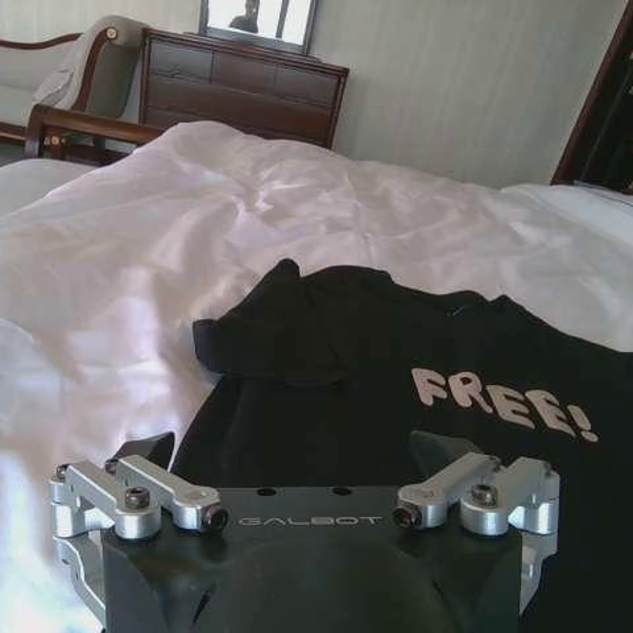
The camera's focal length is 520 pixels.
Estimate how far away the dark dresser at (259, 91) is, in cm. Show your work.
Real span ~ 112.1 cm
Opposite edges: (142, 77), (340, 101)
Apparent span = sqrt((340 - 142)**2 + (101 - 77)**2) = 199 px
Depth = focal length * real span / apparent span = 520 * 112.1 / 199 = 292.9 cm
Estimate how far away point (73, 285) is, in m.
0.48
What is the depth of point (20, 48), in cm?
318.7
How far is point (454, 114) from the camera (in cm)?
335.3
